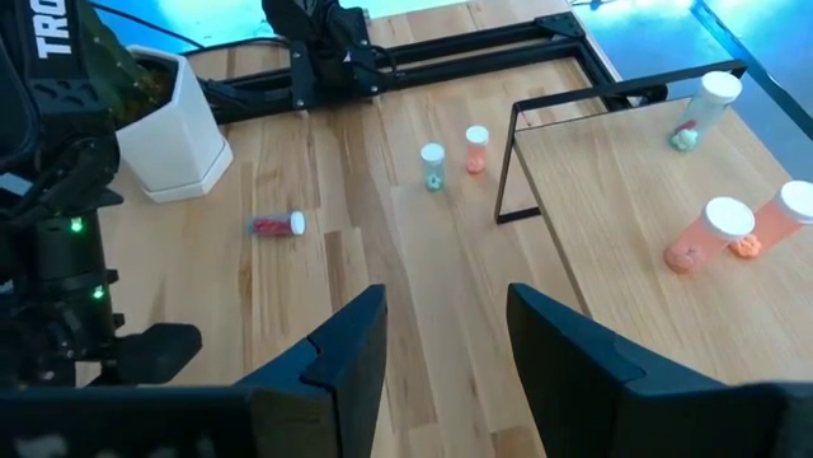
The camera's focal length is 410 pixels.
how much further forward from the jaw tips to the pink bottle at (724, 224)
Around 13.0 centimeters to go.
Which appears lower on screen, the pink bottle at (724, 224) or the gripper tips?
In the photo, the gripper tips appear lower than the pink bottle at (724, 224).
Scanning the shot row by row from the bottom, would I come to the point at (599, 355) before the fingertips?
Yes.
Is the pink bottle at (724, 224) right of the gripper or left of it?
Right, I think.
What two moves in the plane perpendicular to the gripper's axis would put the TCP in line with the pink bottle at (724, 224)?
You'd move 17.2 centimeters to the right and 2.6 centimeters down.
